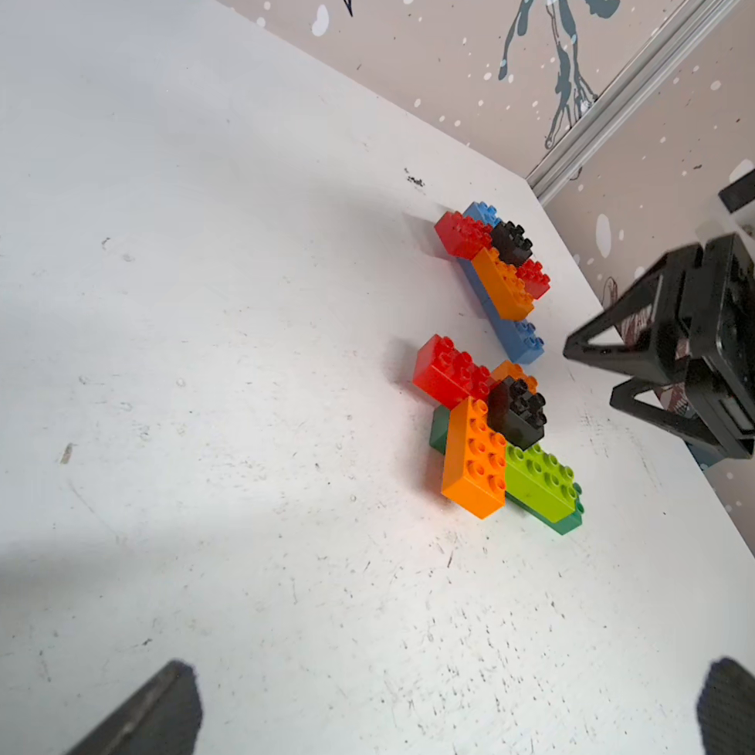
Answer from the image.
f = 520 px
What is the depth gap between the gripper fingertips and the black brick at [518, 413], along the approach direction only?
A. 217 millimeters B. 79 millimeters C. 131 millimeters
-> A.
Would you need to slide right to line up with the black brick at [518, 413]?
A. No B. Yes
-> B.
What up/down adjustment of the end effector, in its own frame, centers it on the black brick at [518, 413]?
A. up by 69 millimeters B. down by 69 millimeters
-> B.
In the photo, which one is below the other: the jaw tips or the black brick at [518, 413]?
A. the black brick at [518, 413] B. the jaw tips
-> B.
